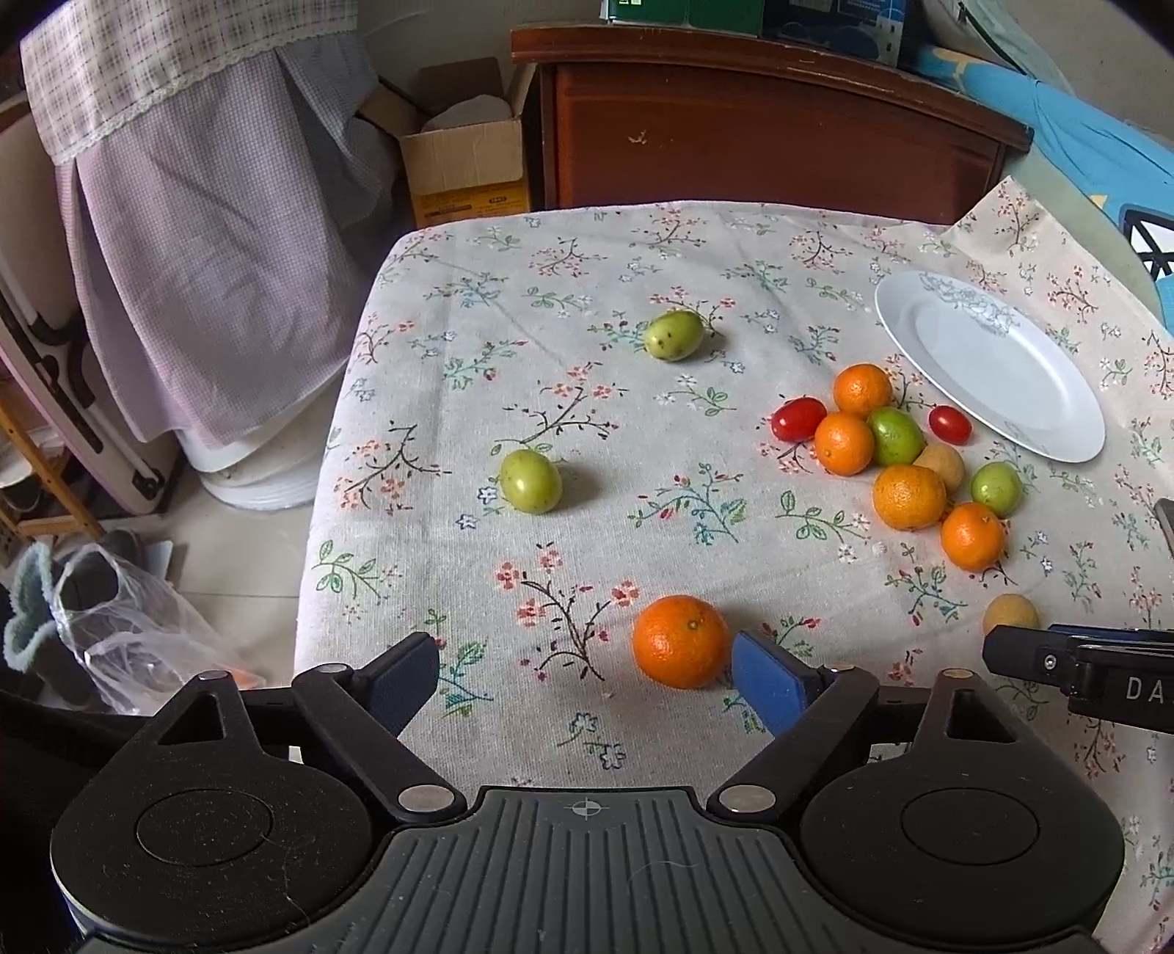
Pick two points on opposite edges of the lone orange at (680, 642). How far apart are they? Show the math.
True size ≈ 3.1 cm
Endpoints: (675, 688), (687, 594)
Size in pixels = √((687 - 675)² + (688 - 594)²) = 95 px
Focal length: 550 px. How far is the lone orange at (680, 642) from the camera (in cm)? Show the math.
Distance = focal length × true size / size in pixels = 550 × 3.1 / 95 = 17.9 cm
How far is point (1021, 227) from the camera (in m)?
0.346
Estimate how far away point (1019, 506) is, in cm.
23.1
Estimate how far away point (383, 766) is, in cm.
6.6
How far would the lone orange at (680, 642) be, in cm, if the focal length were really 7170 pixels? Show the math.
Distance = focal length × true size / size in pixels = 7170 × 3.1 / 95 = 234.0 cm
